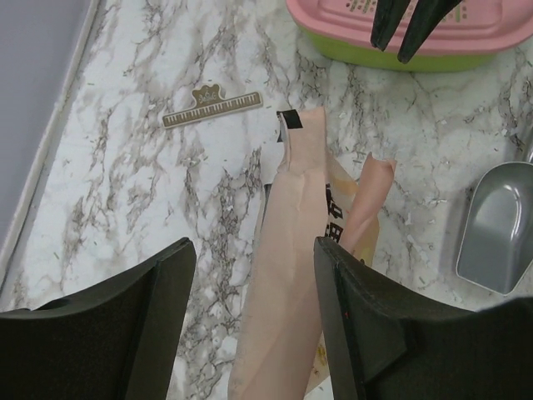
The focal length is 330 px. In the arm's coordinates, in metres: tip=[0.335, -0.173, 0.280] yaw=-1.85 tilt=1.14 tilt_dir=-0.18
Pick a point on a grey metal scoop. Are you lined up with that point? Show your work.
Grey metal scoop: pixel (495, 257)
Going straight down, the gripper lands at: (310, 273)
Offset right in the image ≈ 0.200 m
Offset up in the image ≈ 0.010 m
Image right, in the arm's axes = (cos(yaw), sin(yaw)) = (cos(-1.85), sin(-1.85)) = (-0.276, -0.961)
Image up, in the arm's axes = (-sin(yaw), cos(yaw)) = (0.961, -0.276)
Move = offset right × image right + offset up × image up = 0.200 × (-0.276, -0.961) + 0.010 × (0.961, -0.276) = (-0.046, -0.195) m
Target = tip + move = (0.335, -0.173) + (-0.046, -0.195) = (0.289, -0.368) m
Length of the move = √((-0.046)² + (-0.195)²) = 0.200 m
Lined up (within 0.02 m)? 0.200 ≥ 0.02, so no
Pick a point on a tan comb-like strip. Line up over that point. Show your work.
Tan comb-like strip: pixel (210, 106)
Going straight down, the gripper lands at: (310, 273)
Offset right in the image ≈ -0.128 m
Offset up in the image ≈ 0.231 m
Image right, in the arm's axes = (cos(yaw), sin(yaw)) = (cos(-1.85), sin(-1.85)) = (-0.276, -0.961)
Image up, in the arm's axes = (-sin(yaw), cos(yaw)) = (0.961, -0.276)
Move = offset right × image right + offset up × image up = -0.128 × (-0.276, -0.961) + 0.231 × (0.961, -0.276) = (0.257, 0.059) m
Target = tip + move = (0.335, -0.173) + (0.257, 0.059) = (0.592, -0.114) m
Length of the move = √(0.257² + 0.059²) = 0.264 m
Lined up to begin with (within 0.02 m)? 0.264 ≥ 0.02, so no
